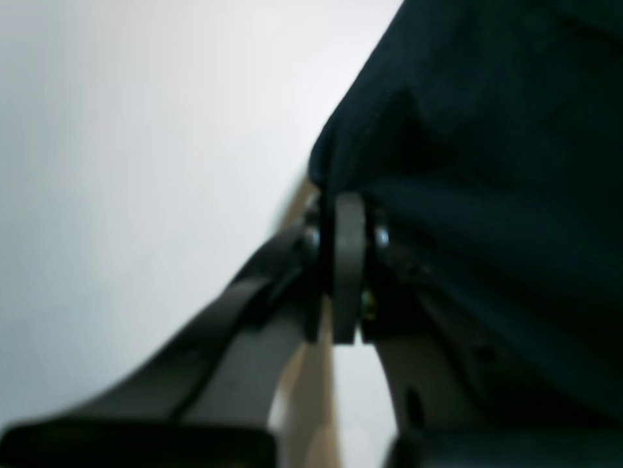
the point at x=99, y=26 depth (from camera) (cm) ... 16
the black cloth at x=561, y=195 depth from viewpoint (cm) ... 16
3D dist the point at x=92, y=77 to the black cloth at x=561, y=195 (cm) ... 22
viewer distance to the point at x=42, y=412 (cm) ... 15
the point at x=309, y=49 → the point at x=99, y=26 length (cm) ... 9
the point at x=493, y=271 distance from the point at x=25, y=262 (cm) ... 20
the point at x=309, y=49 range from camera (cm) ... 16
